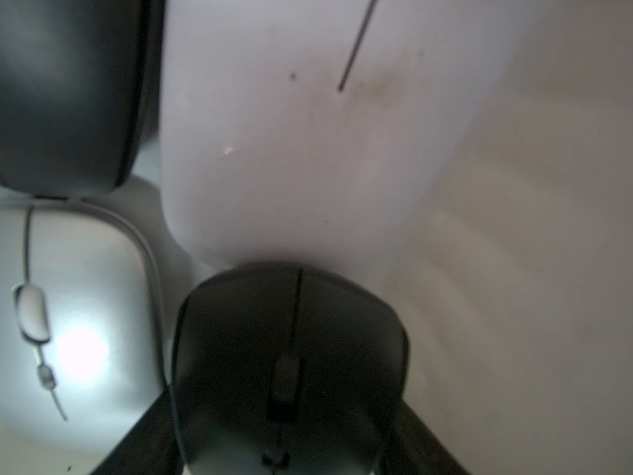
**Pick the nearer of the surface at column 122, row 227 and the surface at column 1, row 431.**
The surface at column 122, row 227.

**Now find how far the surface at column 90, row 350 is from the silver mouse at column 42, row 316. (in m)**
Roughly 0.013 m.

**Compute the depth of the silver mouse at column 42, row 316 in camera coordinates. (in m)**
Roughly 0.059 m.

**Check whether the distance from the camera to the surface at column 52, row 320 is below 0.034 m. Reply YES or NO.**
NO.

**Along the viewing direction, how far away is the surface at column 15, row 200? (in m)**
Roughly 0.055 m.

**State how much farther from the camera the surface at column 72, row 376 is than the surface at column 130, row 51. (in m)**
Roughly 0.024 m.

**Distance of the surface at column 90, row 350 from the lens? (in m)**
Roughly 0.064 m.

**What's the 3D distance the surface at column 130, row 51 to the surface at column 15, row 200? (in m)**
Roughly 0.046 m.

